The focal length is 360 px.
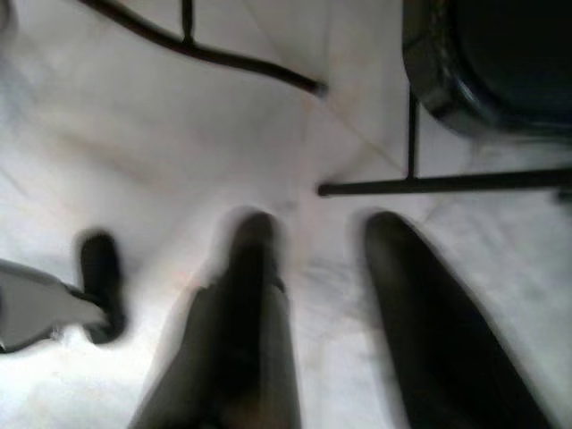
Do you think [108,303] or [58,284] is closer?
[58,284]

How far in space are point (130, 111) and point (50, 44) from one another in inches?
6.75

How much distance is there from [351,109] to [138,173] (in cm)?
38.3

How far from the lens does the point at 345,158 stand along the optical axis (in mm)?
635

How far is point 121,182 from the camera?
24.20 inches

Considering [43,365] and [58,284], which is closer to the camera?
[58,284]

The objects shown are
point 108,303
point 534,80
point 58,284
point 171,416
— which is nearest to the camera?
point 171,416

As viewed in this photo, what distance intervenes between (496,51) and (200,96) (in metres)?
0.503

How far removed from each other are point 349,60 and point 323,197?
24.0cm

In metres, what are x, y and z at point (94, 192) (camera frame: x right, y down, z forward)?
(-0.329, -0.032, 0.613)

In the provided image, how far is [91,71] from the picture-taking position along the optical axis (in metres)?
0.606

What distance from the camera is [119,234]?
2.022ft

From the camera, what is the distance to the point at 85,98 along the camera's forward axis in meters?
0.608

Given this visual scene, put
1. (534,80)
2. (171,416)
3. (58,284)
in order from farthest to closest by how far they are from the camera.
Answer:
(58,284)
(534,80)
(171,416)

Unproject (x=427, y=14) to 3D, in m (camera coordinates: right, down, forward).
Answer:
(0.082, -0.114, 0.209)

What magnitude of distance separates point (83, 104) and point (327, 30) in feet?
1.424

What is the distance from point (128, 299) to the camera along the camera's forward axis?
2.034 ft

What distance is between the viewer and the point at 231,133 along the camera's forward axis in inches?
24.42

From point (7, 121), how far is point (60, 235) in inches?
8.34

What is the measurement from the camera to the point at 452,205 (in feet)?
2.135

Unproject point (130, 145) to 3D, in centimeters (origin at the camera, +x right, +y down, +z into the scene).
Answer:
(-26.7, -11.2, 61.3)

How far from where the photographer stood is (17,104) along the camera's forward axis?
0.606m

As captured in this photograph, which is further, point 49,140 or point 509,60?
point 49,140
